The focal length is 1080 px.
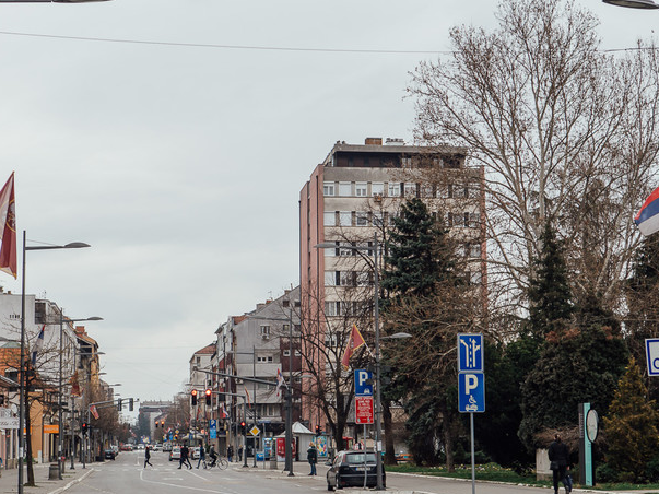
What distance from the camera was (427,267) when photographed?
57322 mm

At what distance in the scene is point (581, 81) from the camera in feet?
143

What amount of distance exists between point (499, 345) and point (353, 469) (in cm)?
1033

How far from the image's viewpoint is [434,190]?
4556cm

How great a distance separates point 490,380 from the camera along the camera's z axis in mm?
47856

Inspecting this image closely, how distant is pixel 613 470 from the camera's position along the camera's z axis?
121 ft

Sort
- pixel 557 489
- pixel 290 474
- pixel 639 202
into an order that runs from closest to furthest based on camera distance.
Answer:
pixel 557 489 < pixel 639 202 < pixel 290 474

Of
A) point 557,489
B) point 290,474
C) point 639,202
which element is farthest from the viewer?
point 290,474

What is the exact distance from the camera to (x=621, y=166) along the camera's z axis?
43.4 meters

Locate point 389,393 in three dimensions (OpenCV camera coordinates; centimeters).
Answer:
(315, 771, 5668)

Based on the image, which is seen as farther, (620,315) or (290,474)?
(290,474)

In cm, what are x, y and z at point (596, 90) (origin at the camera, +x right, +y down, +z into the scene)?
(1079, -635, 4368)

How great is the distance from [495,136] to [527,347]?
906 centimetres

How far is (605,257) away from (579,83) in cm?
713

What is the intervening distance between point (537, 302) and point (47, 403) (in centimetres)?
2651

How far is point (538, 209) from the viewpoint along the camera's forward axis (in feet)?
150

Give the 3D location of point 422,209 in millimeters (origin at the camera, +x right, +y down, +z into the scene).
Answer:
(4977, -2021, 57789)

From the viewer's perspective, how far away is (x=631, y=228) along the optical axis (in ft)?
145

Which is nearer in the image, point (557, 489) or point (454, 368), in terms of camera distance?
point (557, 489)

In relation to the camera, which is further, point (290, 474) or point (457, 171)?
point (290, 474)

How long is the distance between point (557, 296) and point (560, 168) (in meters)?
5.77

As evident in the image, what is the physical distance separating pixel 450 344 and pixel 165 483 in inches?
633

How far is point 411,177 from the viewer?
46.0 meters
